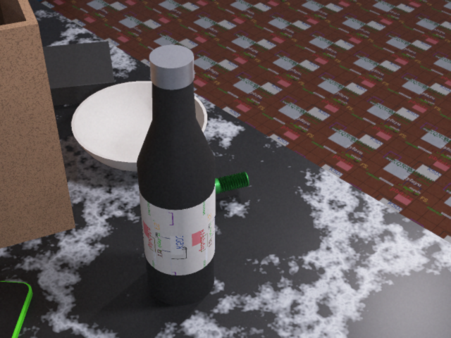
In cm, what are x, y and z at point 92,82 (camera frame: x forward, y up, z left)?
(80.7, 10.1, 15.5)

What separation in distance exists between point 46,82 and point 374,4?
8.213 ft

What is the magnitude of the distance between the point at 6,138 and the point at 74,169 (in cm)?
16.1

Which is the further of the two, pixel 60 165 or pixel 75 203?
pixel 75 203

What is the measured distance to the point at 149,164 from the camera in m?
0.507

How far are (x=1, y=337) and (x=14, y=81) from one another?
20.7 cm

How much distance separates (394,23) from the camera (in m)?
2.741

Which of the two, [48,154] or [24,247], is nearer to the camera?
[48,154]

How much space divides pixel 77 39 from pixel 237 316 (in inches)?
19.72

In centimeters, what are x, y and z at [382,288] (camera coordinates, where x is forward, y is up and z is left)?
(61.4, -10.6, -13.9)

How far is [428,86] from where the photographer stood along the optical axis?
7.901 ft

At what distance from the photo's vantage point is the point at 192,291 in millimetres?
587

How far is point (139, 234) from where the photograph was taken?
659mm

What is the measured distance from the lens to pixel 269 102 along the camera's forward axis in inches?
91.39

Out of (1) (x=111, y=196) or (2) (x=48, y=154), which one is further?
(1) (x=111, y=196)

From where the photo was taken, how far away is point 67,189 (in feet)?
2.071

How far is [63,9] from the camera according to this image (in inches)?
109.89
